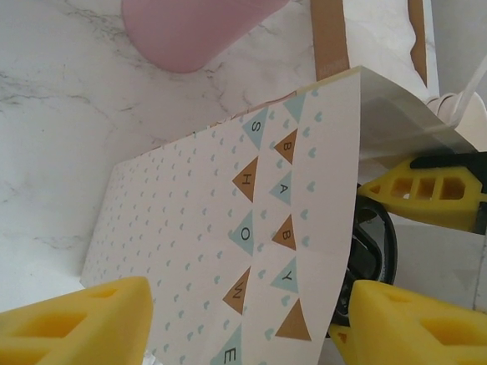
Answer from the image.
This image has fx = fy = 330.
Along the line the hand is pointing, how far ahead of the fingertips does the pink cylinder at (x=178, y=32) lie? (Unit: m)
0.240 m.

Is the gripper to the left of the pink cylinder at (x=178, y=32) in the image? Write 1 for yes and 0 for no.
0

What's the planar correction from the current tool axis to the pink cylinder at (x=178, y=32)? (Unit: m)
Left 0.066 m, up 0.059 m.

